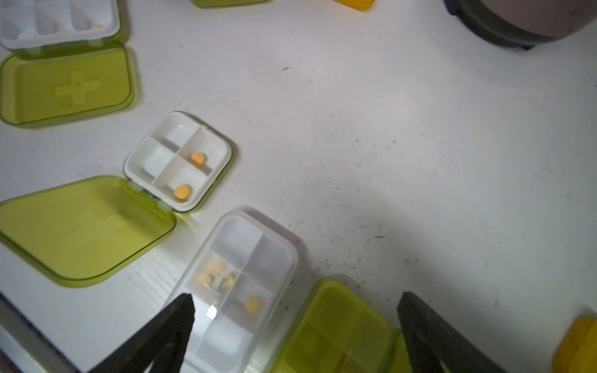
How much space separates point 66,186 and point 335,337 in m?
0.21

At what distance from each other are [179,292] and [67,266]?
0.06 meters

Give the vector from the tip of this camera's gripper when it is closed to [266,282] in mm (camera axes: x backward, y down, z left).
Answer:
(-58, 16, 23)

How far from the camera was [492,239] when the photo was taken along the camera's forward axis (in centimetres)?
20.8

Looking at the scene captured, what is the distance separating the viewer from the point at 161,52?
8.46 inches

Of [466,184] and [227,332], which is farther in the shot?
[466,184]

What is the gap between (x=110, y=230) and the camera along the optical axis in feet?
0.46

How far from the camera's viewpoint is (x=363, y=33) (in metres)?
0.26

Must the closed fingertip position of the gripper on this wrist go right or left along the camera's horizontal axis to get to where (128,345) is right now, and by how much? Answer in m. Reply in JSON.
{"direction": "left", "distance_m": 0.052}

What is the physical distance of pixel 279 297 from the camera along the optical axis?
15.3cm

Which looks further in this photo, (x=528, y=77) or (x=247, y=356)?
(x=528, y=77)

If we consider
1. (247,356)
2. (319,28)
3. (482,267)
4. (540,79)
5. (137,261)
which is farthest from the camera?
(540,79)

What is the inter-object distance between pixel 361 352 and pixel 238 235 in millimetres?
118

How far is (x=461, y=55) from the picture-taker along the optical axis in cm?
26.7

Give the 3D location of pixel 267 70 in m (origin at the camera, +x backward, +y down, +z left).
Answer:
(-0.225, -0.114, 0.031)

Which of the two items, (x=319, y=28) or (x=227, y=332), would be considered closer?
(x=227, y=332)

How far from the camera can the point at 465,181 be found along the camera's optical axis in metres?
0.22

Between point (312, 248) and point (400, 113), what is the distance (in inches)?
6.64

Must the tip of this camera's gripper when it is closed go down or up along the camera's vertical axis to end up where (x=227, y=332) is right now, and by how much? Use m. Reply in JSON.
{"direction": "down", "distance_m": 0.043}

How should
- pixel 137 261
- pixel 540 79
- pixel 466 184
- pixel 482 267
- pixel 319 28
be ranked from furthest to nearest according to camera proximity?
pixel 540 79 → pixel 319 28 → pixel 466 184 → pixel 482 267 → pixel 137 261

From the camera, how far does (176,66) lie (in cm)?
21.3

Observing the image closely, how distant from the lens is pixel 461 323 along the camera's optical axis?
18.4 centimetres

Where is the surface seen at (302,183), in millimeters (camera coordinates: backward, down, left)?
(-198, -1, -5)

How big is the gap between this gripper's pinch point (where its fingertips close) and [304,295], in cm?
8.6

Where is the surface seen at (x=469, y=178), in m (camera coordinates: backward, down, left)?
(-0.222, -0.006, -0.184)

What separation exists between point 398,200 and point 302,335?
14.0 cm

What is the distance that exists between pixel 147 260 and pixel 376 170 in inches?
8.50
